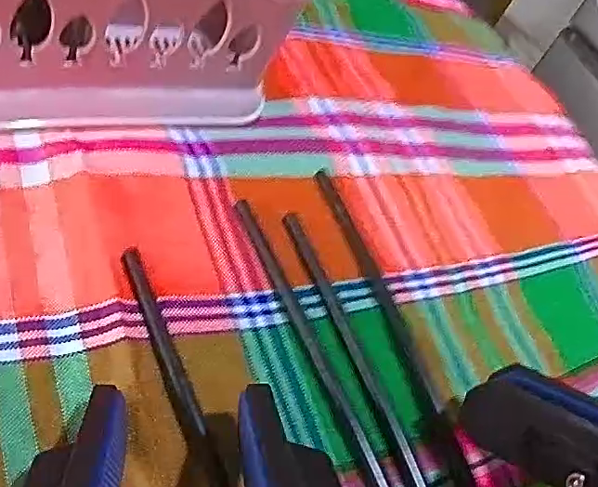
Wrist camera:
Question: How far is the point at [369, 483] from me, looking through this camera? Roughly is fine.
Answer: 14 cm

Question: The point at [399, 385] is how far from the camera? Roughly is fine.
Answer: 17 cm

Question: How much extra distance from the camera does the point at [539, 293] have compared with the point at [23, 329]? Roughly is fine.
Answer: 10 cm

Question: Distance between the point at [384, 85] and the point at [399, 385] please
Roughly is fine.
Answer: 15 cm

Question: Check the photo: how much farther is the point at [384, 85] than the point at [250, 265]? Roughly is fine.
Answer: 10 cm

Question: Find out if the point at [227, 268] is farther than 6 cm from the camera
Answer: yes

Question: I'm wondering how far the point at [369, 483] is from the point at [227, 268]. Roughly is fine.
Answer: 7 cm

